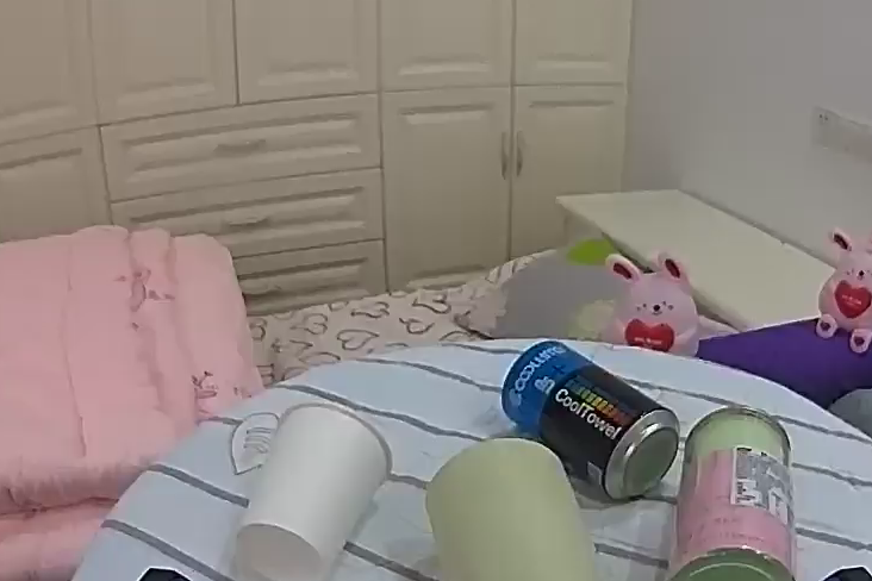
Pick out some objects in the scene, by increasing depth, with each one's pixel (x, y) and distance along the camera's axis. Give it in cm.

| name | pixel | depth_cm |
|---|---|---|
| blue and black can | [612, 437] | 42.7 |
| pink bunny toy | [656, 310] | 83.0 |

